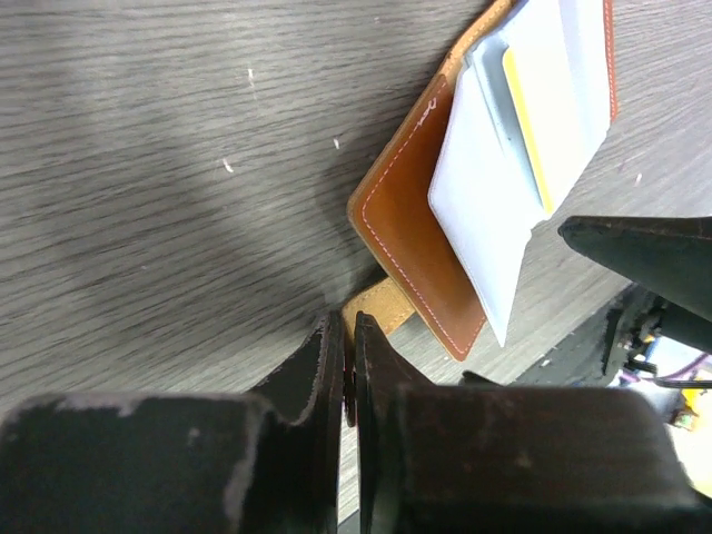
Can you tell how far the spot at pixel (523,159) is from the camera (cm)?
17.5 centimeters
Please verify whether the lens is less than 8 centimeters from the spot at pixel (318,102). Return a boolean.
False
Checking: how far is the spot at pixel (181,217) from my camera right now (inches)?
4.3 inches
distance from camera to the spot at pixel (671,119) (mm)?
289 millimeters
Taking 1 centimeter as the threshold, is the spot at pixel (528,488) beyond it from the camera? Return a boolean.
True
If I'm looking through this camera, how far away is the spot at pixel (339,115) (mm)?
127 millimeters
